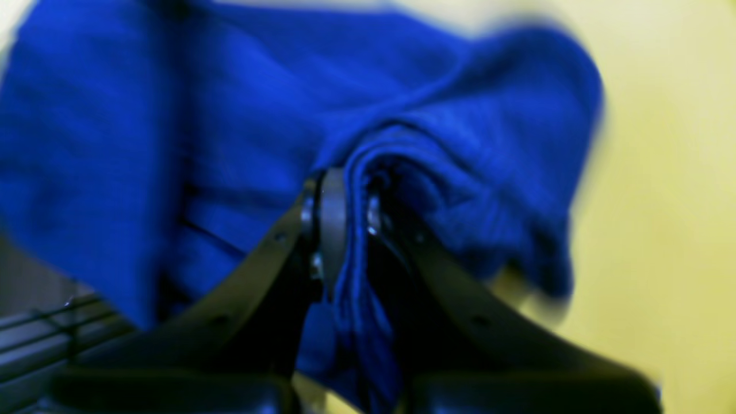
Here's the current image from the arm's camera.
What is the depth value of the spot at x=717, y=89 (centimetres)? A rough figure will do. 11 cm or so.
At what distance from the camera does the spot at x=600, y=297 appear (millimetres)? I'd estimate 123 mm.
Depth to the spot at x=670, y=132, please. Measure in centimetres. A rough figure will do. The camera is 11 cm from the spot at x=670, y=132.
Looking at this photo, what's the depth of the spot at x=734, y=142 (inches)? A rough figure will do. The depth is 4 in.
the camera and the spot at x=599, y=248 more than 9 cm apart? Yes.
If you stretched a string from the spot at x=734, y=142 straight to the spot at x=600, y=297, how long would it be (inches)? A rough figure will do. Close to 3 in.
